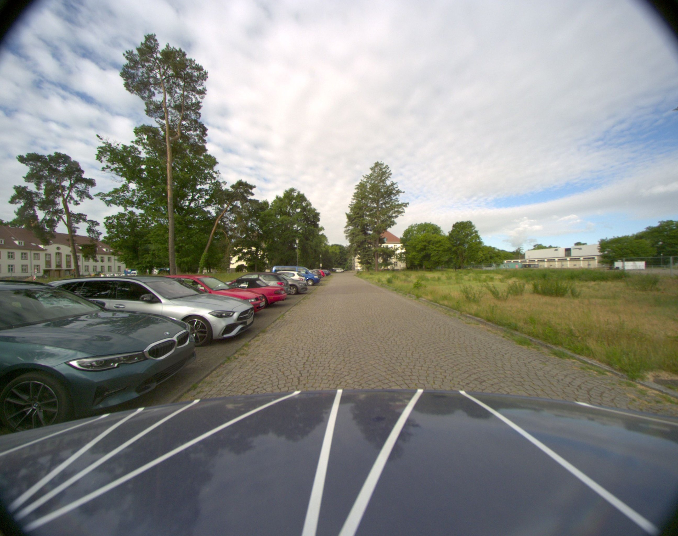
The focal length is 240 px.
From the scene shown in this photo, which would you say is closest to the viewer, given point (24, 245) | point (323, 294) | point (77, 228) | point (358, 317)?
point (358, 317)

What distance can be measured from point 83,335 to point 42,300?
4.14ft

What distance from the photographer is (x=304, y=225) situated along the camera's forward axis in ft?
228

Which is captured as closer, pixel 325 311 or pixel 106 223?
pixel 325 311

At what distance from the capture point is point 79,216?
41.5 m

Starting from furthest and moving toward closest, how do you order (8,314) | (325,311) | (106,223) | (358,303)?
1. (106,223)
2. (358,303)
3. (325,311)
4. (8,314)

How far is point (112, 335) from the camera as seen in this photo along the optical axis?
9.99 ft

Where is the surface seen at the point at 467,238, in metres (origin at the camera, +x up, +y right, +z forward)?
(6.77, 26.49, 49.77)

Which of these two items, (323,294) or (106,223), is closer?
(323,294)

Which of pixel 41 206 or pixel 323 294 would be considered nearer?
pixel 323 294

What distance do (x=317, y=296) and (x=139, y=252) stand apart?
7140cm

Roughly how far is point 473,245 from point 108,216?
8414 cm

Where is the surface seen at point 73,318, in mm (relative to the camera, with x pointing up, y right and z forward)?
(-713, -3969, 3537)

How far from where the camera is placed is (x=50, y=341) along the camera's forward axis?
273cm

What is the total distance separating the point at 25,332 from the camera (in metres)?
3.53

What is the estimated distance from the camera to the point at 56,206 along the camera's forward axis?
40.5 meters

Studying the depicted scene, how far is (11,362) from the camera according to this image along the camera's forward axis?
227cm

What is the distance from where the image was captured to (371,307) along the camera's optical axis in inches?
403

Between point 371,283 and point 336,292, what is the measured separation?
10.6 m

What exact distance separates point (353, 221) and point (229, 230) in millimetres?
31476

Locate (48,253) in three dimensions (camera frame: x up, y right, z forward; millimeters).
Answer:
(5593, -95802, 78111)

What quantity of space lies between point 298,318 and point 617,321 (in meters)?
9.35

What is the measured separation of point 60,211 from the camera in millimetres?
39789
